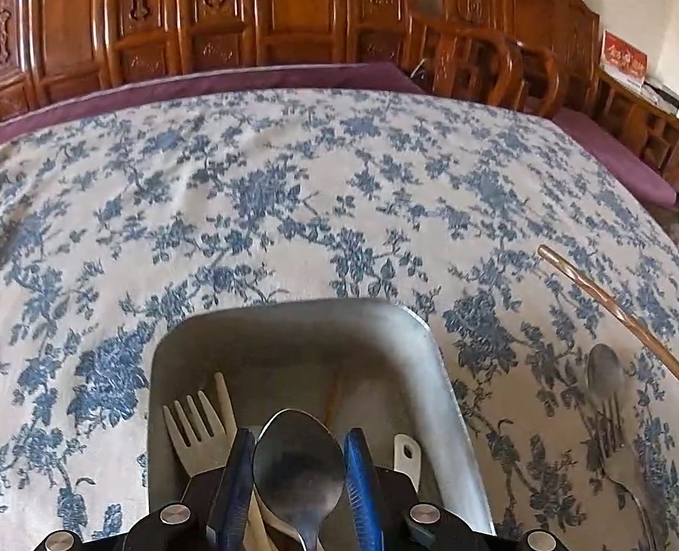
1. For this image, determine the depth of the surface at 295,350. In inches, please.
8
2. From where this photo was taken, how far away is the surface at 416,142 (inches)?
17
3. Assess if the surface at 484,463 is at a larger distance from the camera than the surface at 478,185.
No.
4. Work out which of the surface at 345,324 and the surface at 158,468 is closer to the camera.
surface at 158,468
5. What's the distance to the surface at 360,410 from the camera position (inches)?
8
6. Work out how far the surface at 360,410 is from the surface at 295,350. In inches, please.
2
